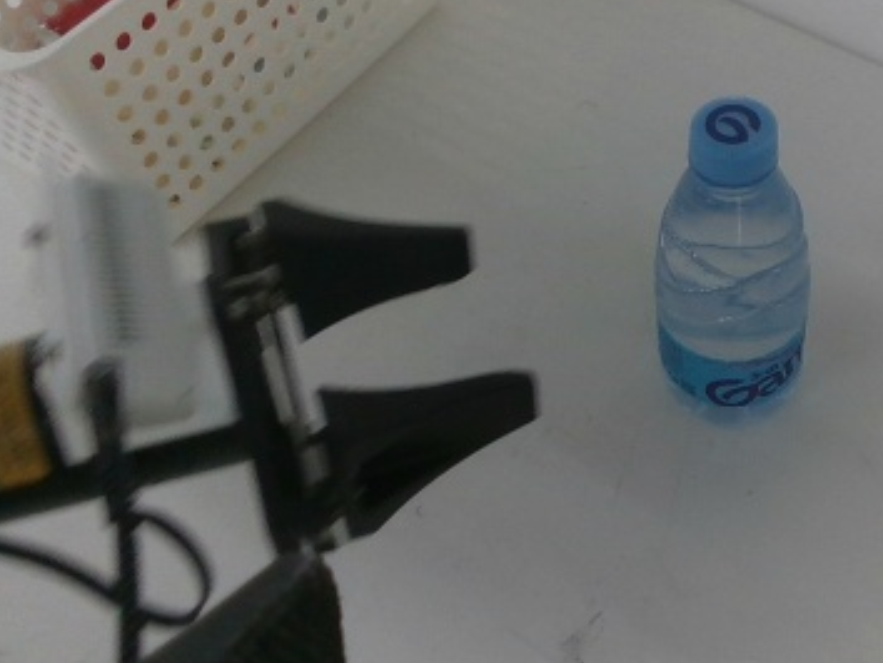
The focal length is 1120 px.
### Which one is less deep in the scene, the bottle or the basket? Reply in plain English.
The closer one is the bottle.

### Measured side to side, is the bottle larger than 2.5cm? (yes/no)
Yes

